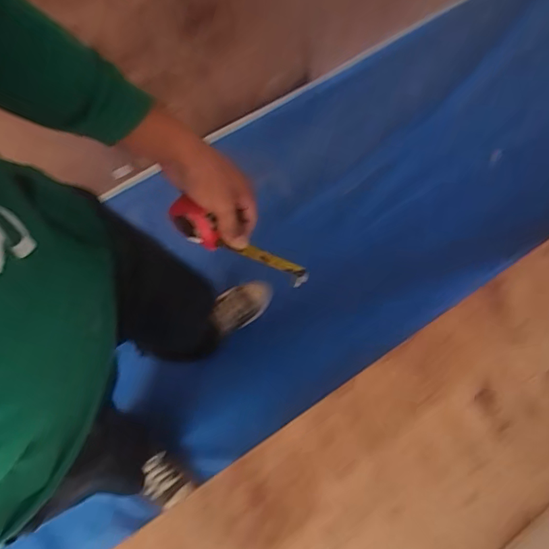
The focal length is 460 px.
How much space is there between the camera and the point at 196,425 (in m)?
1.215

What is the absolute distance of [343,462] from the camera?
55.0 cm

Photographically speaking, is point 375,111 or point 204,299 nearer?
point 204,299

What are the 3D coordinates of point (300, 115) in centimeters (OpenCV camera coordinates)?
(8.8, -52.3, 149.3)

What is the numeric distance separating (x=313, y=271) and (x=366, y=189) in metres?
0.343

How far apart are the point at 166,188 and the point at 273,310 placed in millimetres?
506

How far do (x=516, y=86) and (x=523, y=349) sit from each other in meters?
1.191

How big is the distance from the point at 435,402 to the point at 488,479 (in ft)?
0.329

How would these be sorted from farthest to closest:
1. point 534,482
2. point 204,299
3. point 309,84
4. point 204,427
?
point 309,84
point 204,427
point 204,299
point 534,482

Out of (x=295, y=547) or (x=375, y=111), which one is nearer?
(x=295, y=547)

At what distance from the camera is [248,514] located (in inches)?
22.01

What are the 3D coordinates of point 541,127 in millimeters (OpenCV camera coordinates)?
(872, -479, 1414)

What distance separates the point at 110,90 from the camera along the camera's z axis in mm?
433

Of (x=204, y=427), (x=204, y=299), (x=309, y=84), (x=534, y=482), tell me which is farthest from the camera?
(x=309, y=84)

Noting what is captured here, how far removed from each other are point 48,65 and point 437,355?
0.511m

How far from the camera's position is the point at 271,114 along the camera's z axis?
56.88 inches

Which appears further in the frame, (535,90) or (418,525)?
(535,90)

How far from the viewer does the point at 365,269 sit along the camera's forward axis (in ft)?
4.117

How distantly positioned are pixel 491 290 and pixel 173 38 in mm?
904

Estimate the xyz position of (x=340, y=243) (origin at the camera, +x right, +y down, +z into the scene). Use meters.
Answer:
(0.190, -0.089, 1.301)

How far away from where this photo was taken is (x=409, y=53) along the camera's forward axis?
4.767 feet

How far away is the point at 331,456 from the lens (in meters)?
0.553

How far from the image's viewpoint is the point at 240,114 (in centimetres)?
137.9
